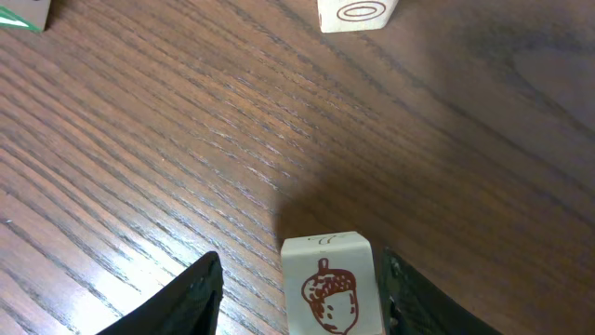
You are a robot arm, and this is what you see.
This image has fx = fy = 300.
Looking down the gripper's axis, the fingertips are behind the green-bordered cube @ (19, 18) by 7.1 centimeters.
In the camera picture, the jaws need to travel toward the green-bordered cube @ (19, 18) by going up.
Measured at the fingertips, my distance to the red acorn drawing @ (329, 294) is 1.3 centimeters.
Relative to the jaws, the side-to-side position of the green-bordered cube @ (19, 18) is 11.9 centimeters left.
